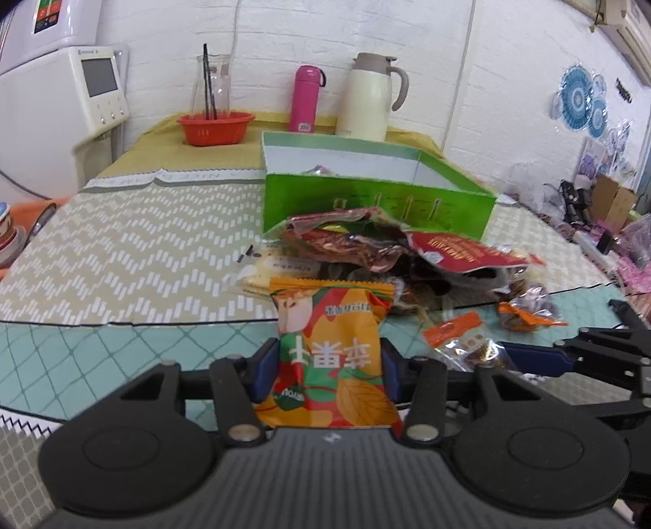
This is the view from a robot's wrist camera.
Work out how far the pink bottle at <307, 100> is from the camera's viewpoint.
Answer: ~26.0 in
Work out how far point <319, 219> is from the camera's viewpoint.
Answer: ~10.3 in
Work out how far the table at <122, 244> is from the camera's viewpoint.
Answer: ~9.9 in
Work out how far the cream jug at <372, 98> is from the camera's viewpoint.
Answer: ~25.8 in
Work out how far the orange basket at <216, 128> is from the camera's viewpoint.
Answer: ~21.8 in
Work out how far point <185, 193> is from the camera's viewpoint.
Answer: ~14.5 in
